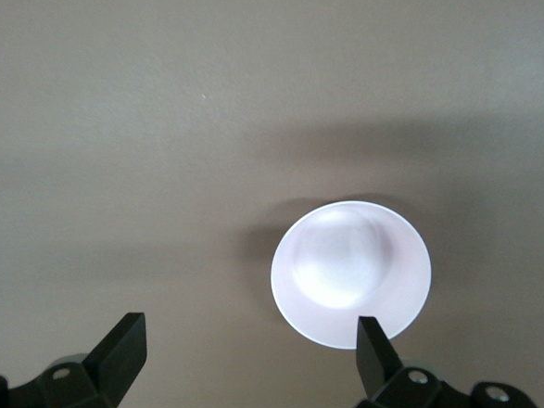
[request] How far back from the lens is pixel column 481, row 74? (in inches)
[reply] approximately 10.9 inches
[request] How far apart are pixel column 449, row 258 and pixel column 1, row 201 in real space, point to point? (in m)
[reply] approximately 0.398 metres
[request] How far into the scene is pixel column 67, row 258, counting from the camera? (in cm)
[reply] approximately 32.6 centimetres
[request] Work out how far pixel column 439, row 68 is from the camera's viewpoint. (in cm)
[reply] approximately 27.8 centimetres
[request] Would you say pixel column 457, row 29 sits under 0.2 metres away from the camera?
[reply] no
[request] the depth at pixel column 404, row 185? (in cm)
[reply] approximately 29.8 centimetres
